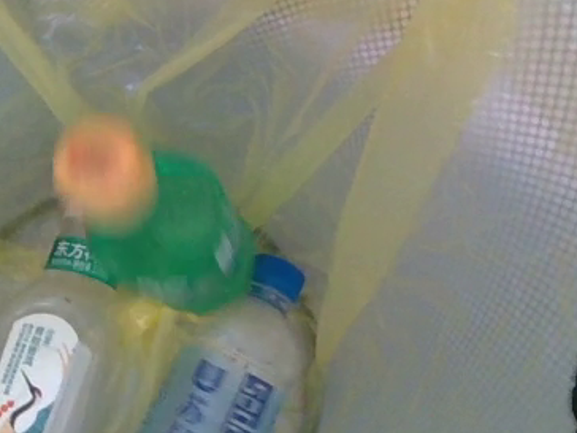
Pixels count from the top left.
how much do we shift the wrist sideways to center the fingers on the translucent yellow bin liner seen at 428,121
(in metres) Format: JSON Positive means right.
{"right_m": 0.050}
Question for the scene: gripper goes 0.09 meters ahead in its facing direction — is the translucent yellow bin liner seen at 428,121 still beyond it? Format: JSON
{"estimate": true}
